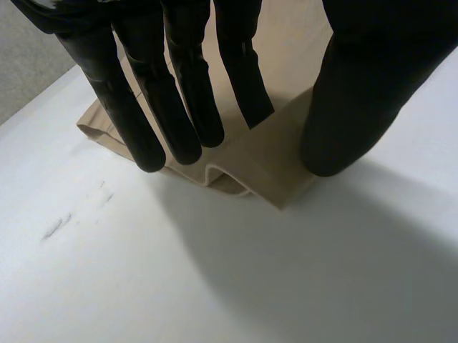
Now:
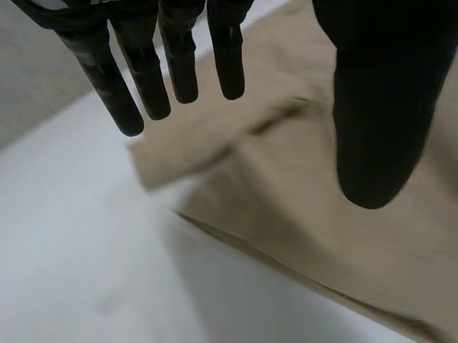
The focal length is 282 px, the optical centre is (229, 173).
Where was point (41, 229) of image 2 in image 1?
[6, 185]
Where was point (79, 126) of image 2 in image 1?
[54, 98]
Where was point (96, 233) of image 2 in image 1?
[54, 175]
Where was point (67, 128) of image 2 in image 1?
[44, 102]
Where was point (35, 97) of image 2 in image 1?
[13, 79]
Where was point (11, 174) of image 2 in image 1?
out of view
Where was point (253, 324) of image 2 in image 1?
[188, 214]
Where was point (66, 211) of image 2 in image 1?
[31, 165]
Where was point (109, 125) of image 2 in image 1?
[80, 89]
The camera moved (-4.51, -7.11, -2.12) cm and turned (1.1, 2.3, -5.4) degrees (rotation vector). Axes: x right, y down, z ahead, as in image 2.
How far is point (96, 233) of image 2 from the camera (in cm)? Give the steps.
Same point in image 1: (54, 175)
Lens distortion: small
Without the rotation = (54, 175) rotated by (-1.1, -2.3, 5.4) degrees = (38, 163)
Parallax in y = 163 - 233 = -70 px
Pixels from centre = 163 - 173 = -10 px
Depth = (focal length * move down - pixels from centre * move ahead) / parallax = (282 * (-7.11) - (-10) * (-2.12)) / (-70) = (-2005.02 - 21.2) / (-70) = -2026.22 / (-70) = 28.9 cm
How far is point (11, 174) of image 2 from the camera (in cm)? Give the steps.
Same point in image 1: out of view, so can't triangulate
Depth by eye: about 48.3 cm
